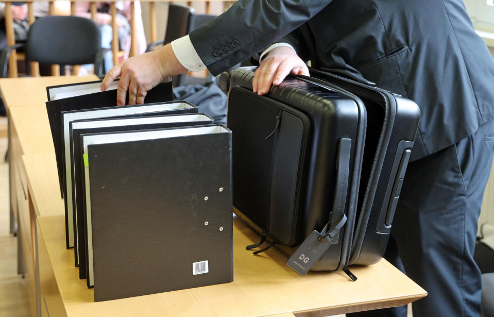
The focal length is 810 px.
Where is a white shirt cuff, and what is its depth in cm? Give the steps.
Location: (187, 54)
Edge pixels: (176, 39), (199, 70)
Apparent span = √((199 − 176)² + (70 − 39)²) = 39 px
Real span ≈ 8.9 cm
Distance = focal length × real span ÷ apparent span = 810 × 8.9 ÷ 39 = 184.8 cm
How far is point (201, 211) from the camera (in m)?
1.66
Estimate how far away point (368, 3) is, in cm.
195.0
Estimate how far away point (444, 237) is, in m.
2.06
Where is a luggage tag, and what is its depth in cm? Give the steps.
Location: (314, 248)
Edge pixels: (292, 268), (346, 218)
Apparent span = √((346 − 292)² + (268 − 218)²) = 74 px
Real span ≈ 15.6 cm
Distance = focal length × real span ÷ apparent span = 810 × 15.6 ÷ 74 = 170.8 cm
